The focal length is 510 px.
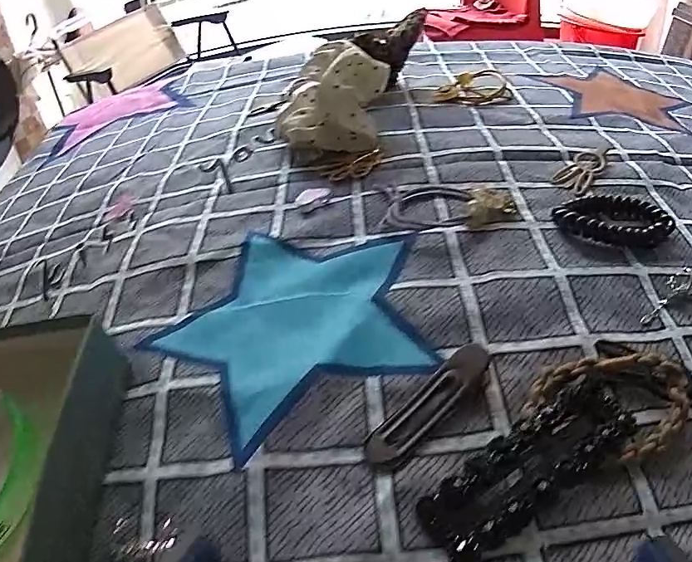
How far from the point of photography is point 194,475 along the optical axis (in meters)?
0.167

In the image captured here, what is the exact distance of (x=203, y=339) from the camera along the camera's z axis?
0.216 meters

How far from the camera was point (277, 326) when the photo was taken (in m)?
0.214

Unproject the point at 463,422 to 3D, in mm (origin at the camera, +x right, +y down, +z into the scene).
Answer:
(40, 48, 167)

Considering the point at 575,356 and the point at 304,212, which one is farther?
the point at 304,212

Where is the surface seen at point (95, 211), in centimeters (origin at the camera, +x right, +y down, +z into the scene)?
(-17.2, -5.5, 32.3)

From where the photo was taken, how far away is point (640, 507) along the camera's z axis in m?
0.132

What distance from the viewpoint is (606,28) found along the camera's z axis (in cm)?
146.3

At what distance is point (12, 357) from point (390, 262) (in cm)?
17.8

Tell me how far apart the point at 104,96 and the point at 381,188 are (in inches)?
52.54

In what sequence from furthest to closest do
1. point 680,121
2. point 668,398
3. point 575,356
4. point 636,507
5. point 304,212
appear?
1. point 680,121
2. point 304,212
3. point 575,356
4. point 668,398
5. point 636,507

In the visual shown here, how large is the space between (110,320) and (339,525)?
0.159m

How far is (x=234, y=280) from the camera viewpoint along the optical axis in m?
0.242

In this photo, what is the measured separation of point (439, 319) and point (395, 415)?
4.9 cm

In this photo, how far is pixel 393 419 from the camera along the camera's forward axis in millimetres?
171

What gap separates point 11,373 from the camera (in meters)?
0.194

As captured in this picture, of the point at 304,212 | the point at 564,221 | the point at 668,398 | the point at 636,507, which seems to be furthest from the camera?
the point at 304,212

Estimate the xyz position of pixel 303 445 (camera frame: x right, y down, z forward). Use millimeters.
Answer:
(-15, 56, 170)

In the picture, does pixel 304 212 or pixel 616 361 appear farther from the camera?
pixel 304 212

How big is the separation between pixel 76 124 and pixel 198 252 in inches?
14.21

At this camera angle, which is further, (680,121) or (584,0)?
(584,0)

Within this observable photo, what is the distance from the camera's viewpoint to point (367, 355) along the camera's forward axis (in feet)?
0.637
